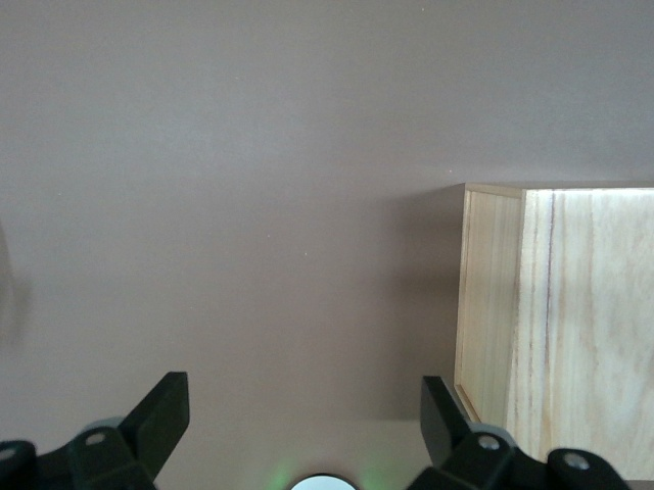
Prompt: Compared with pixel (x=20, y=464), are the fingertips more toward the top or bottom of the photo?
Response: top

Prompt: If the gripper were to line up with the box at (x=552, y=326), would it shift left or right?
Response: right

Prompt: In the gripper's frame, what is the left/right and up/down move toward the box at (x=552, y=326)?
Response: 9.9 inches to the right, 1.8 inches down

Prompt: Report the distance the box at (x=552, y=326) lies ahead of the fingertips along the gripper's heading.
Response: ~10.4 inches

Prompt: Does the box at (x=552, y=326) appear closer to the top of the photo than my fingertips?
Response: yes

